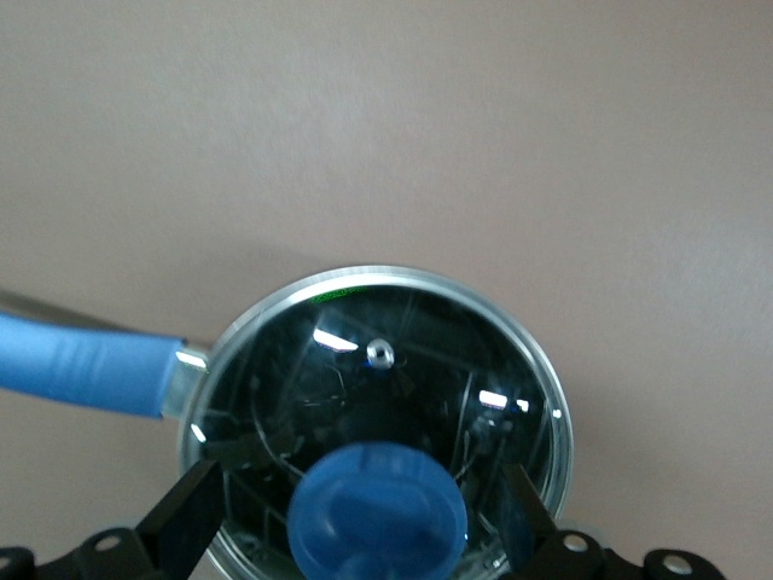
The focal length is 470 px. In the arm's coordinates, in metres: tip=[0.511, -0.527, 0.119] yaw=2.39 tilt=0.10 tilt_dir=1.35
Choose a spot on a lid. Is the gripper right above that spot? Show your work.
Lid: pixel (368, 353)
Spot straight below the gripper: (360, 472)
Offset right in the picture ≈ 0.004 m
Offset up in the picture ≈ 0.028 m
Picture right, in the arm's axes = (cos(yaw), sin(yaw)) = (cos(2.39), sin(2.39)) = (-0.731, 0.683)
Picture up, in the arm's axes = (-sin(yaw), cos(yaw)) = (-0.683, -0.731)
Move = offset right × picture right + offset up × picture up = 0.004 × (-0.731, 0.683) + 0.028 × (-0.683, -0.731) = (-0.022, -0.018) m
Target = tip + move = (0.511, -0.527) + (-0.022, -0.018) = (0.489, -0.545) m
Distance to move = √((-0.022)² + (-0.018)²) = 0.028 m
Lined up (within 0.02 m)? 0.028 ≥ 0.02, so no
